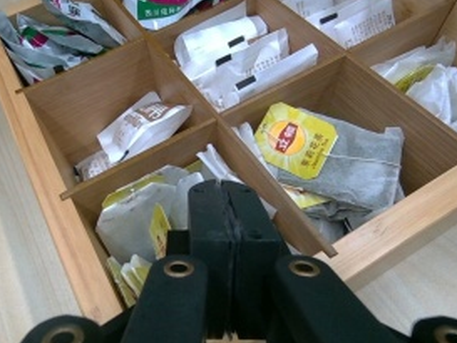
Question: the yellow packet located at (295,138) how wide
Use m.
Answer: That'd be about 0.031m.

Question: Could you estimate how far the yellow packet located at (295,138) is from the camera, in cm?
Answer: Maybe 15.9cm.

